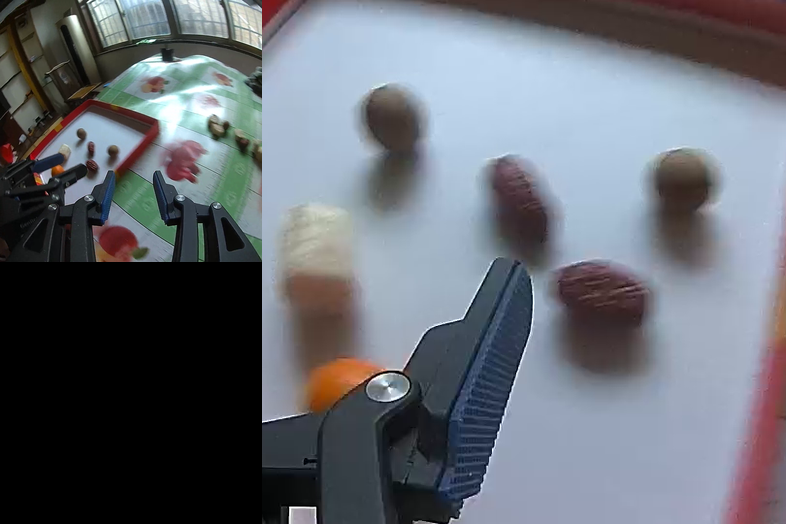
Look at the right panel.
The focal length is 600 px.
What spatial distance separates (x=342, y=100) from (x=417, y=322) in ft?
0.36

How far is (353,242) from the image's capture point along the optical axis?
210 mm

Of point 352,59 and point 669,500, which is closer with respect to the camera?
point 669,500

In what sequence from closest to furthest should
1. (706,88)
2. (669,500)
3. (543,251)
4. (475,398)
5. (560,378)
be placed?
(475,398), (669,500), (560,378), (543,251), (706,88)

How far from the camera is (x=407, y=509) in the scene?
0.07 metres

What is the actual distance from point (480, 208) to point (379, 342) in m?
0.06

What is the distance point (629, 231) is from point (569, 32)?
0.10m

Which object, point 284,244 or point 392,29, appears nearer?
point 284,244

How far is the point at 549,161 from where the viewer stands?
0.710ft

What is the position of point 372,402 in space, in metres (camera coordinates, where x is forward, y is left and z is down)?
(0.084, 0.023, 0.021)

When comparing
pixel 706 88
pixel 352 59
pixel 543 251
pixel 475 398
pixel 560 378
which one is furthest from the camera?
pixel 352 59

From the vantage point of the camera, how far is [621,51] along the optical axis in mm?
240

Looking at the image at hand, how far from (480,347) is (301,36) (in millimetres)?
234

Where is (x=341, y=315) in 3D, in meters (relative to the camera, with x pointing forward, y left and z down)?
(0.197, 0.062, 0.020)

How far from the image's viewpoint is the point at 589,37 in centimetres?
24.5

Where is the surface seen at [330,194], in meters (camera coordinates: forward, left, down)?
(0.222, 0.075, -0.023)

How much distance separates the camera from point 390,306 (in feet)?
0.65

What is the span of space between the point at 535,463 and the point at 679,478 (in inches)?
1.61

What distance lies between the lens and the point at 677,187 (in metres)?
0.19

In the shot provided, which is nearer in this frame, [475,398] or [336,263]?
[475,398]

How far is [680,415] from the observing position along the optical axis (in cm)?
16.9

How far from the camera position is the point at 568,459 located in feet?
0.55

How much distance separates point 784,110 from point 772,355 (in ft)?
0.35
